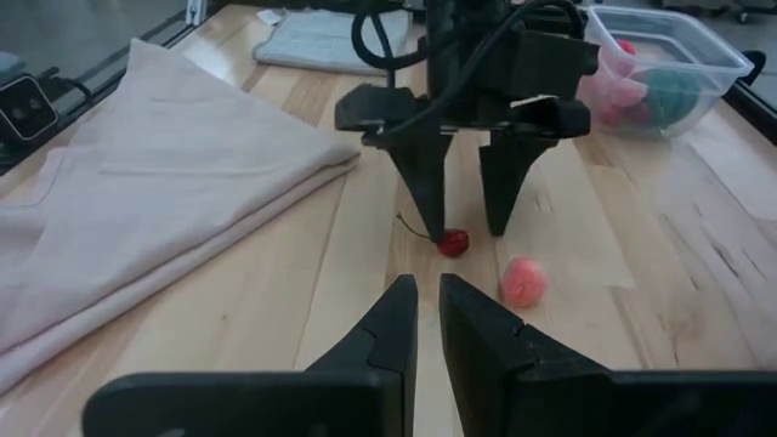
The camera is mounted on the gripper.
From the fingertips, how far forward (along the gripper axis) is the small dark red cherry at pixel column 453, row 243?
roughly 15.6cm
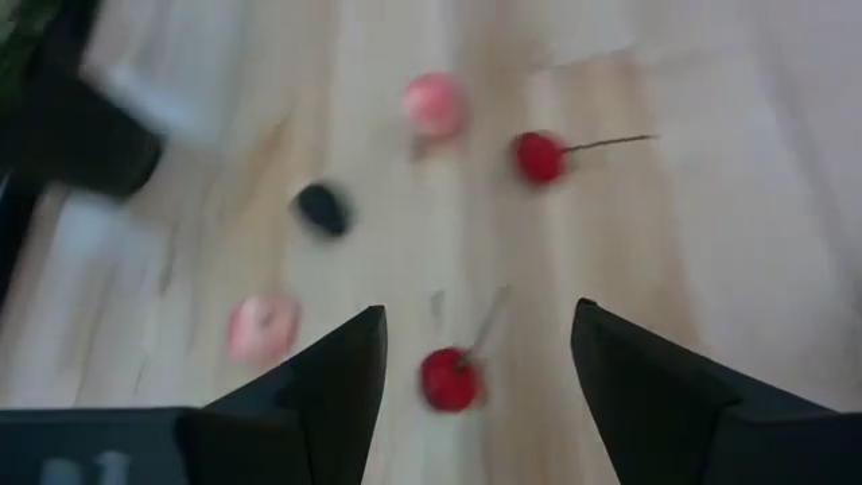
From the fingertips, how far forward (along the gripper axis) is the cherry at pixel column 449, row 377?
roughly 3.8cm
